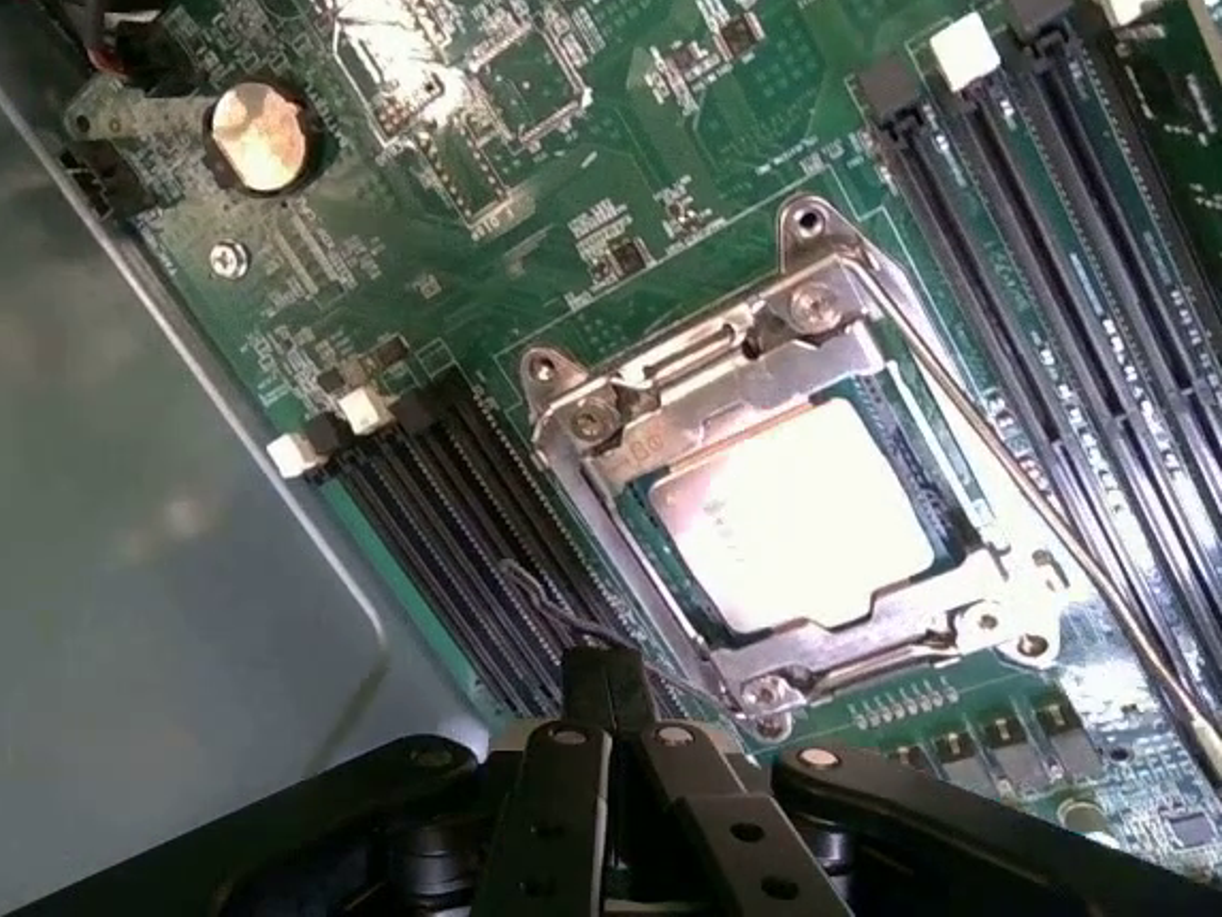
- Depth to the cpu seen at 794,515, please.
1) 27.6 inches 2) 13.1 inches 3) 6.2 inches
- 3
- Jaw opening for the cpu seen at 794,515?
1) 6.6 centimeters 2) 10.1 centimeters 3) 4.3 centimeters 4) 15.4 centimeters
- 3
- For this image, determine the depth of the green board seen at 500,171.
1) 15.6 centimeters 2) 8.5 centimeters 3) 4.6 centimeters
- 1
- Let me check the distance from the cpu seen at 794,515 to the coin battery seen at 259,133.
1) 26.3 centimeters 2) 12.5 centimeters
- 2
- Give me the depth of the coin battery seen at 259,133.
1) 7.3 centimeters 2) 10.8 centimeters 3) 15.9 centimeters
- 3
